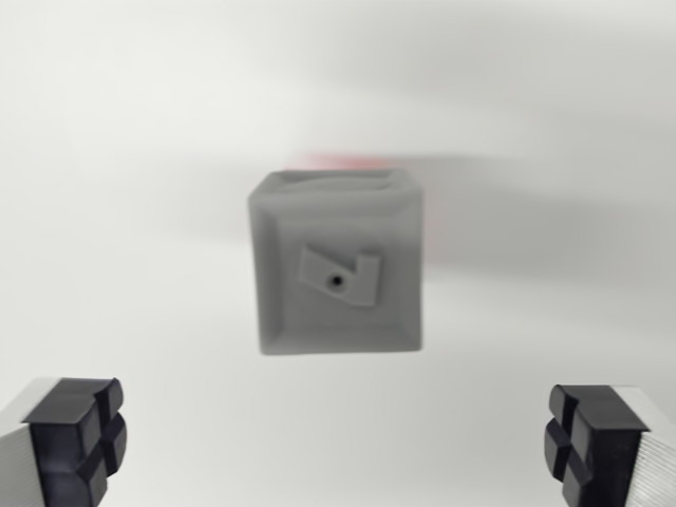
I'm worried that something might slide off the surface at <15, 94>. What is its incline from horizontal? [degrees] 0 degrees
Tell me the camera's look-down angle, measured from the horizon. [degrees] 74 degrees
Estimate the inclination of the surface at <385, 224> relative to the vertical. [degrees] 88 degrees
